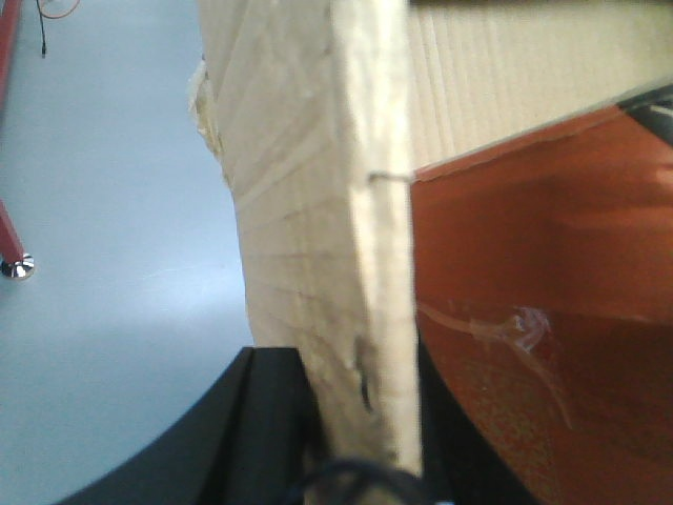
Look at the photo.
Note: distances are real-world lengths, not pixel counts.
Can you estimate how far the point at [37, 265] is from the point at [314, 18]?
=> 1133 mm
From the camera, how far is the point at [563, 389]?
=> 222 mm
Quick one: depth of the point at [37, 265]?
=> 1060 mm
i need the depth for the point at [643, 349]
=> 182 mm
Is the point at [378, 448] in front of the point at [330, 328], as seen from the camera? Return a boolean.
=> true
